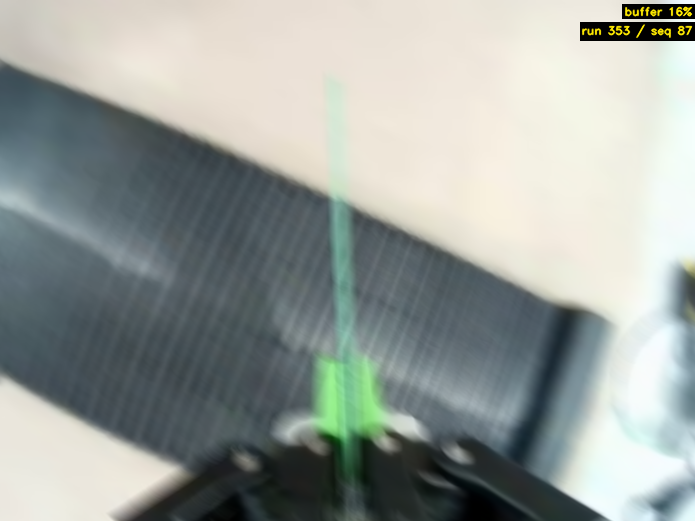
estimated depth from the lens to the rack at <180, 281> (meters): 0.238
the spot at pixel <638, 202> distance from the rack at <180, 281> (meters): 0.364
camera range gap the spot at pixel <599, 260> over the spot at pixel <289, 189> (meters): 0.063
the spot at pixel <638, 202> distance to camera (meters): 0.334
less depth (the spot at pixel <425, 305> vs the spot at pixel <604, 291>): spot at pixel <425, 305>
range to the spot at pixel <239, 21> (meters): 0.280
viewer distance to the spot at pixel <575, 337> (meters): 0.258
